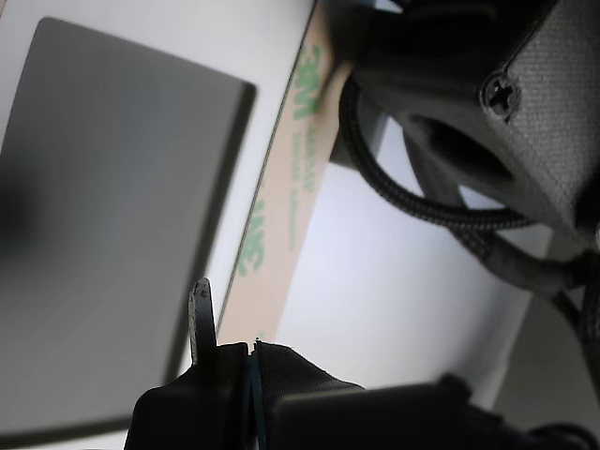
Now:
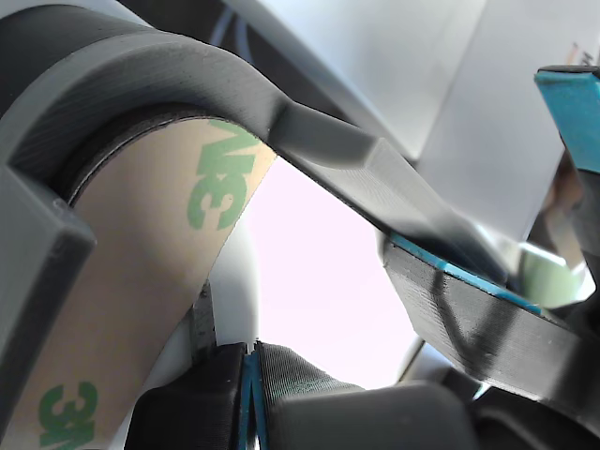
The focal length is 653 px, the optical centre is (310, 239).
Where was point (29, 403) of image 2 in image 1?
out of view
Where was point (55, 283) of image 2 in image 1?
on the gripper
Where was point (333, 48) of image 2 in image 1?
out of view
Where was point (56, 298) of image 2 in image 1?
on the gripper
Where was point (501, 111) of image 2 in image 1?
out of view
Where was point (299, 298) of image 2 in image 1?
out of view
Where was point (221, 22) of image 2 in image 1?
out of view
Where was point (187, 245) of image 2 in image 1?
out of view
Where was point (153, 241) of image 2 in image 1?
out of view
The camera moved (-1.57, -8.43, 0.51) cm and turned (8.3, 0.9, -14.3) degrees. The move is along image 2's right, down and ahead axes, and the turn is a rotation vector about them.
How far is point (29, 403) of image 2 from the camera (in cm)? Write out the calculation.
Same point in image 1: out of view, so can't triangulate
Depth: about 9.1 cm
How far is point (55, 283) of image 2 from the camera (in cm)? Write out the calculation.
Same point in image 1: it moves with the camera, so can't triangulate
Depth: about 7.0 cm
